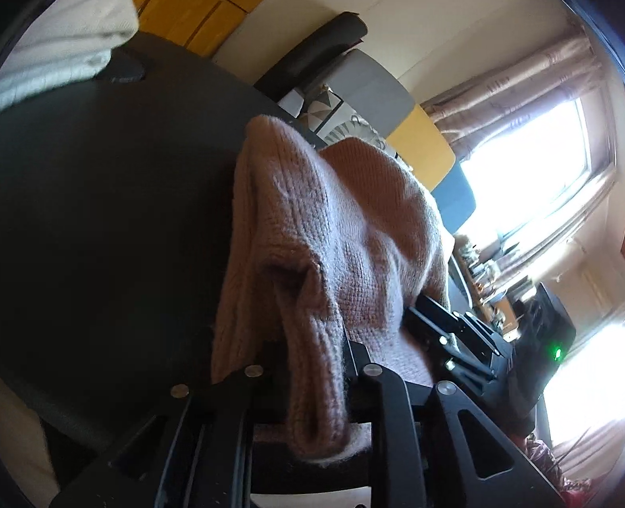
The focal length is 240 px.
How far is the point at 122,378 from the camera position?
75mm

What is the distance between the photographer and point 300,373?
0.249 feet

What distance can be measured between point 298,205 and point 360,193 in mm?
98

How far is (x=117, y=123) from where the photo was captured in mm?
144

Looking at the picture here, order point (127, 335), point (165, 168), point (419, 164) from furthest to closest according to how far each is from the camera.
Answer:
point (419, 164)
point (165, 168)
point (127, 335)

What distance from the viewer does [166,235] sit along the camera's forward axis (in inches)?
5.37

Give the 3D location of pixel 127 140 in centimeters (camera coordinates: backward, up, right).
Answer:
(-14.7, 9.8, -15.4)

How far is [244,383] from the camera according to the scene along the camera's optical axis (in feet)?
0.24

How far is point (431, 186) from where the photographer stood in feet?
3.67

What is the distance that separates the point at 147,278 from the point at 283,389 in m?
0.10

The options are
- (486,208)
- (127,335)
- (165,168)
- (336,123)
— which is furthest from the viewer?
(486,208)

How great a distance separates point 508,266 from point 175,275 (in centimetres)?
232.7

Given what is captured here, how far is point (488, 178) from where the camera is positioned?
1.25 metres

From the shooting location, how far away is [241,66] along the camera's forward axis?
947mm

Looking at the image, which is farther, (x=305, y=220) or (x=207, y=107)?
(x=207, y=107)

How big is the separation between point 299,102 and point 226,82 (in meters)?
0.39

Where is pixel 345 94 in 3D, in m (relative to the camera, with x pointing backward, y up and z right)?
(-0.856, 0.663, 0.138)

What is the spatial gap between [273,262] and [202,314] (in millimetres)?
62

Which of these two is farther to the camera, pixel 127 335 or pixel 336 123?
pixel 336 123

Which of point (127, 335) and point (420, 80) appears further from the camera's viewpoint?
point (420, 80)

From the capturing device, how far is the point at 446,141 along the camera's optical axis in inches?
40.32

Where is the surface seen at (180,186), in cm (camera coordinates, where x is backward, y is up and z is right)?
(-16.6, 5.4, -10.2)

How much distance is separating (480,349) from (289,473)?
144mm
